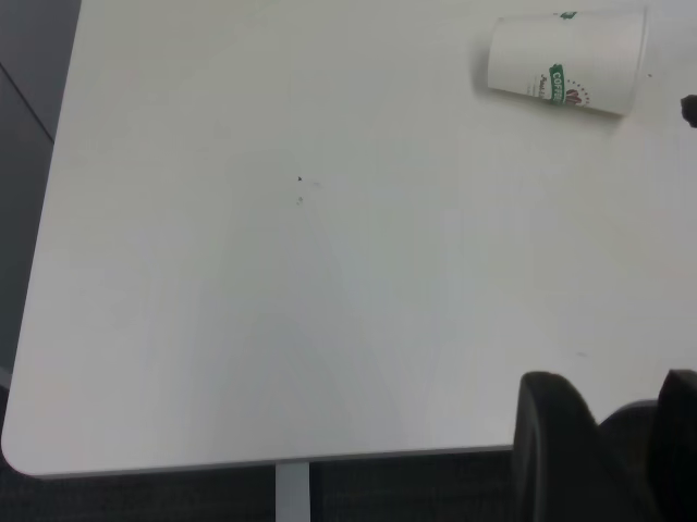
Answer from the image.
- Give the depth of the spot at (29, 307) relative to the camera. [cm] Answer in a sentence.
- In this image, the depth of the spot at (29, 307) is roughly 52.5 centimeters.
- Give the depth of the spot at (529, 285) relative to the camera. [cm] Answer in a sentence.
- In this image, the depth of the spot at (529, 285) is roughly 51.3 centimeters.
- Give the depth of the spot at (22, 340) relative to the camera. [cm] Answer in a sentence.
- In this image, the depth of the spot at (22, 340) is roughly 51.4 centimeters.
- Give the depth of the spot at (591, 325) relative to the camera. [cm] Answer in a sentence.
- In this image, the depth of the spot at (591, 325) is roughly 49.7 centimeters.
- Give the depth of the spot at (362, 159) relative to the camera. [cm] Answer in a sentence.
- In this image, the depth of the spot at (362, 159) is roughly 57.2 centimeters.
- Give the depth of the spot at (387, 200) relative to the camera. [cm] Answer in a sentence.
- In this image, the depth of the spot at (387, 200) is roughly 55.3 centimeters.
